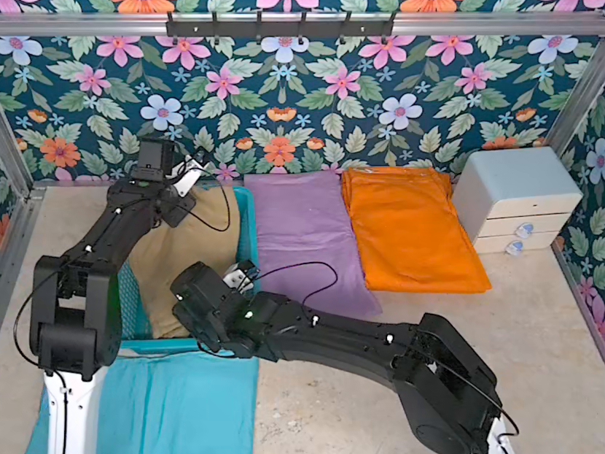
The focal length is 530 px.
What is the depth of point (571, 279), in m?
1.118
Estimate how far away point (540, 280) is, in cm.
106.7
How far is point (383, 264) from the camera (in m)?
1.047
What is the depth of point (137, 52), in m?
1.015
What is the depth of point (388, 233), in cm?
110.3
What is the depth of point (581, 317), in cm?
102.8
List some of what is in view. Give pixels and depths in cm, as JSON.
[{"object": "black hook rail", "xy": [259, 28], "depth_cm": 94.0}]
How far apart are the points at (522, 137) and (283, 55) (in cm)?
57.2
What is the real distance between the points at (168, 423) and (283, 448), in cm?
18.9
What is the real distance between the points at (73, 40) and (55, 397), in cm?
66.4
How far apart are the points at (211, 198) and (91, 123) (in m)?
0.326
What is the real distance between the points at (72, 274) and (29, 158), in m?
0.683
